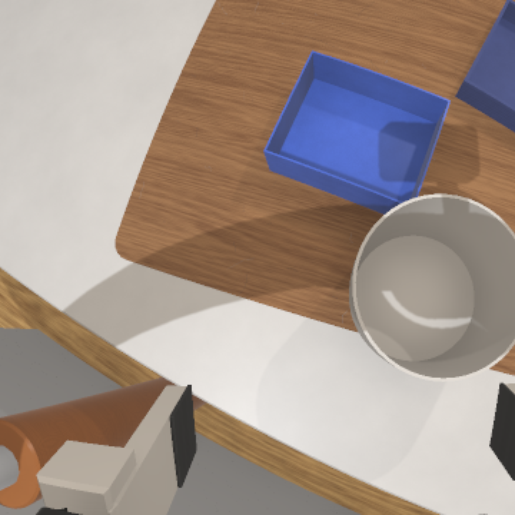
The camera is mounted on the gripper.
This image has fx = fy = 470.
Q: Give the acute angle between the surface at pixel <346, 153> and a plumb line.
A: 90°
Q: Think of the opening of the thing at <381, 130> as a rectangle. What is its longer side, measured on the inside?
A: 11.9 cm
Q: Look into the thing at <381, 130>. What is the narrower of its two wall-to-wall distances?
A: 9.7 cm
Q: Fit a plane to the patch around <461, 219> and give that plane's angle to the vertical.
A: 2°
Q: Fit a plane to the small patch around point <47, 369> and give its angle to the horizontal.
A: 90°
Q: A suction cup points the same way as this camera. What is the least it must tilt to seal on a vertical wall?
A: 78°
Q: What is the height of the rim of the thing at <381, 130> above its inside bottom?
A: 4.4 cm
